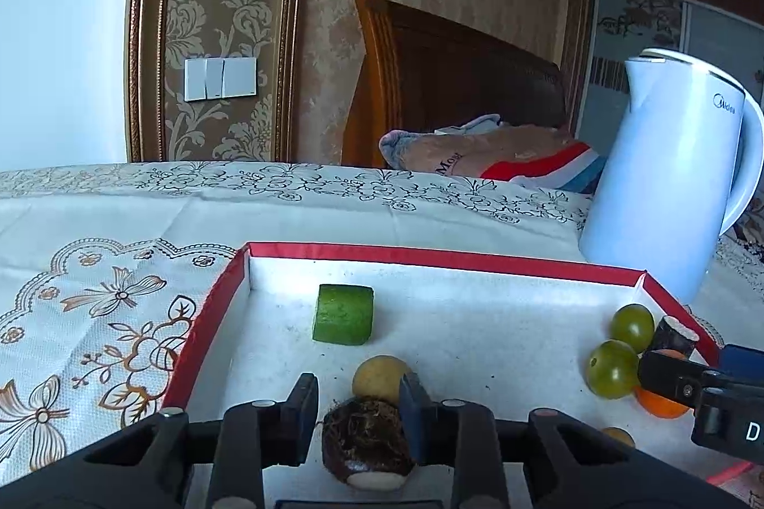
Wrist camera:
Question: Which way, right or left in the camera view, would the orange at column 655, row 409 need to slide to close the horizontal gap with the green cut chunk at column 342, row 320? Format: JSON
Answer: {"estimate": "left"}

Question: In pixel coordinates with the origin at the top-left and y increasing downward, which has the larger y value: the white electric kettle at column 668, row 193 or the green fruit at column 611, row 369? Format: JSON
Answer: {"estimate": "the green fruit"}

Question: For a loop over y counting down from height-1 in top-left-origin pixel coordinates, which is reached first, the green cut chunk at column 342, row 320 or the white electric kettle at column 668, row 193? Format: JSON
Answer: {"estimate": "the green cut chunk"}

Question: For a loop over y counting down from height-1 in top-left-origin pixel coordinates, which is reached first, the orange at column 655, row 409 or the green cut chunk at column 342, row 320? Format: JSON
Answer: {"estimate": "the orange"}

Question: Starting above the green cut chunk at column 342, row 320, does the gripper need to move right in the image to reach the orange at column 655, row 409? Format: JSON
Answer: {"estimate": "yes"}

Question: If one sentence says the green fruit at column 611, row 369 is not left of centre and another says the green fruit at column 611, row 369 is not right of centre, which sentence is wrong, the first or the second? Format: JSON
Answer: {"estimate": "the second"}

